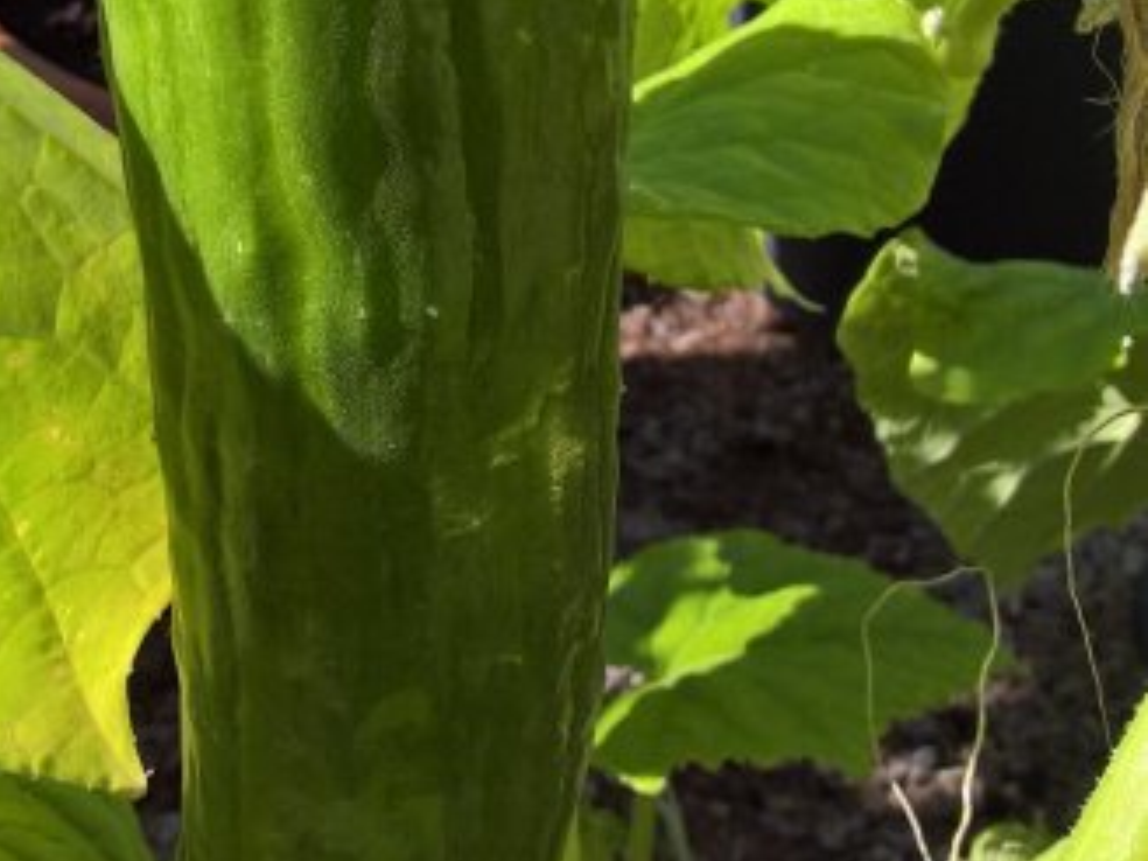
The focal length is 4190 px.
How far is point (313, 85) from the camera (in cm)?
52.4
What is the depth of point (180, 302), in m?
0.536
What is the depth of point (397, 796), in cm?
54.9
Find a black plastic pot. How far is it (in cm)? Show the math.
Location: (1006, 159)
Edges: (831, 320), (1121, 54)
Span in pixels = sqrt((1121 - 831)^2 + (320 - 54)^2) = 394 px
True span ≈ 9.3 cm
Distance = focal length * true span / span in pixels = 4190 * 9.3 / 394 = 98.9 cm
